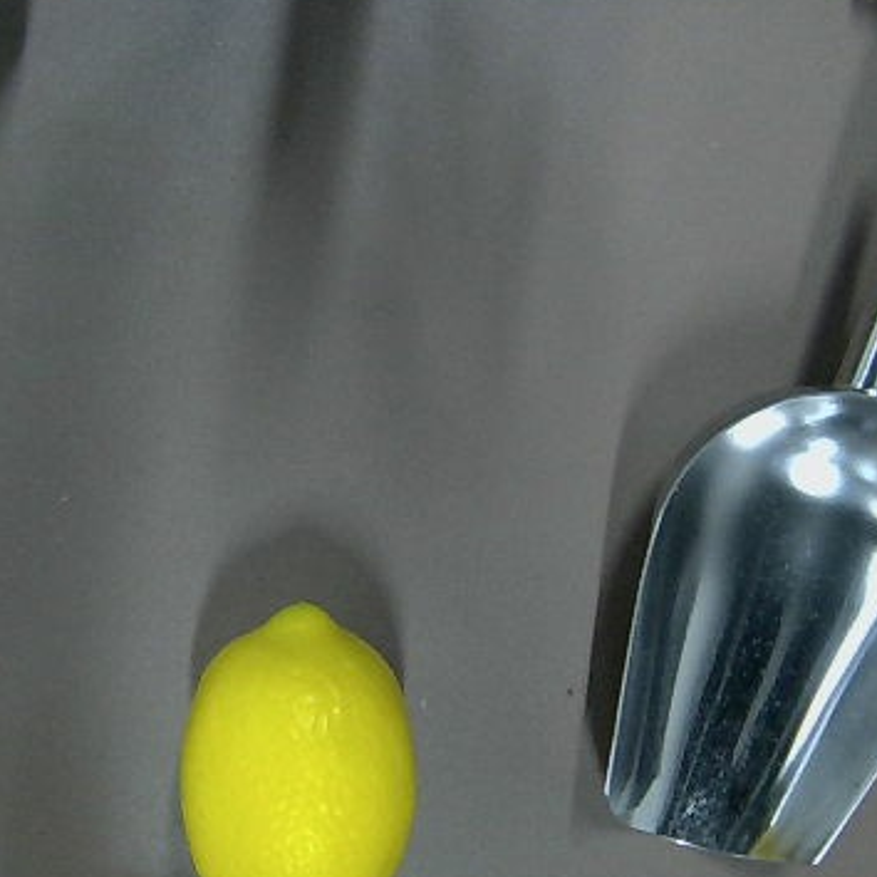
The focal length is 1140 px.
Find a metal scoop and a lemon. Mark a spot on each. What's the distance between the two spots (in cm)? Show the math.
Metal scoop: pixel (818, 561), depth ~ 33.3 cm
Lemon: pixel (296, 744), depth ~ 28.9 cm
Offset in the image plane ~ 15.6 cm
Depth offset = 33.3 - 28.9 = 4.4 cm
Distance = sqrt(offset in the image plane**2 + depth offset**2) = sqrt(15.6**2 + 4.4**2) = 16.2 cm
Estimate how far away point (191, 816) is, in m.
0.304
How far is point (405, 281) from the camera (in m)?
0.356
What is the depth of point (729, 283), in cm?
36.4
